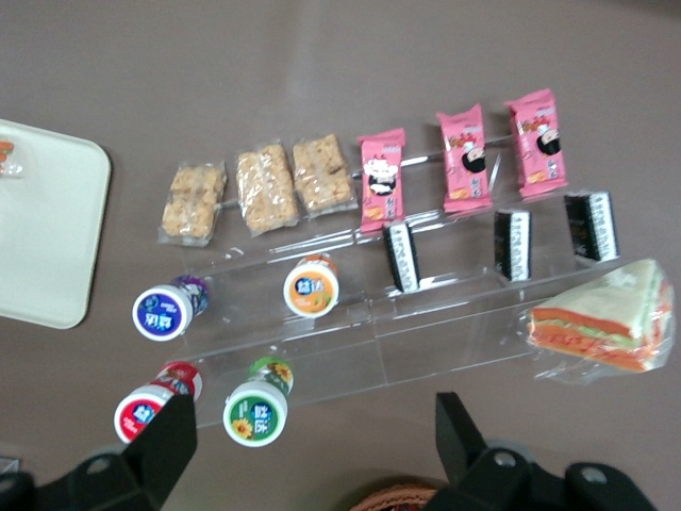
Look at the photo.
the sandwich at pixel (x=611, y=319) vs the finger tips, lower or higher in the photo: Higher.
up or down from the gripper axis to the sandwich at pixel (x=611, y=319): Down.
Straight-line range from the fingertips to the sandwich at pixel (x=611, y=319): 0.304 m.
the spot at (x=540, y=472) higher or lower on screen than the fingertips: Lower.
